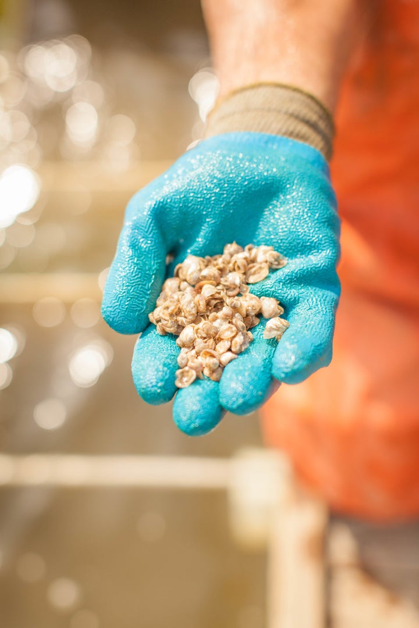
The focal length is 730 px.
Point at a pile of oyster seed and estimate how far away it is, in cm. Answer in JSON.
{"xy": [216, 308], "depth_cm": 41.6}
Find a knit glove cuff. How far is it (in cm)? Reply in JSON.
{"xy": [275, 115], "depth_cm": 41.7}
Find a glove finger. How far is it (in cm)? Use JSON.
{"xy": [134, 277], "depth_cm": 40.0}
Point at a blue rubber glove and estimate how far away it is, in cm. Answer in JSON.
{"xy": [200, 228], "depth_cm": 42.5}
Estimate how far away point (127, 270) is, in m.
0.398
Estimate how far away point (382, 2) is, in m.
0.452
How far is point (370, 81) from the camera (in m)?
0.488
